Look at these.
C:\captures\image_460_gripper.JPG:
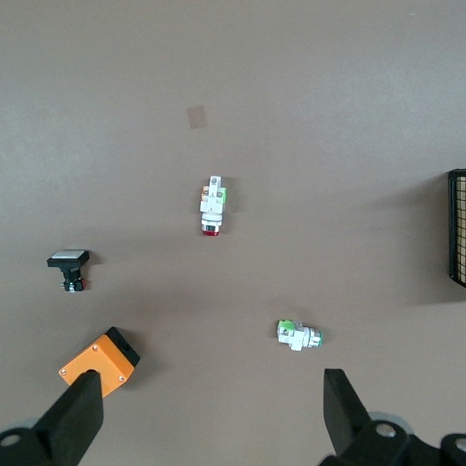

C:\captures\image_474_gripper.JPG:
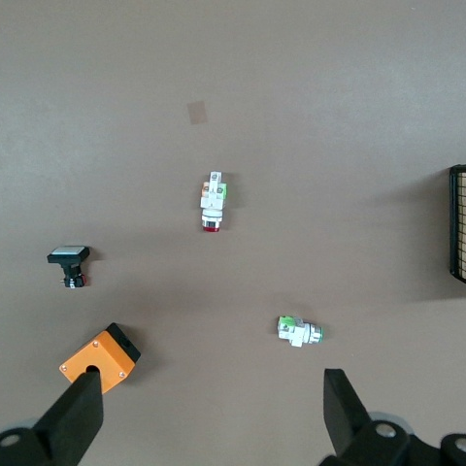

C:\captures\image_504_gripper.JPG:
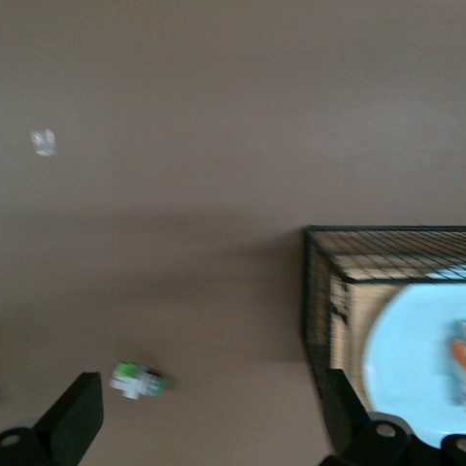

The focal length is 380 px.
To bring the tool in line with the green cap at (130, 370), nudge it left.
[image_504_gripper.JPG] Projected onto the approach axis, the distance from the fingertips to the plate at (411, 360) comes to 18 cm.
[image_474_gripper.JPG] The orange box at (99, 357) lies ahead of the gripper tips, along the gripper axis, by 36 cm.
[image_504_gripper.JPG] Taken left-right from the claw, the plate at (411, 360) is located 17 cm to the right.
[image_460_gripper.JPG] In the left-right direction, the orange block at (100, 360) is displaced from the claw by 19 cm to the left.
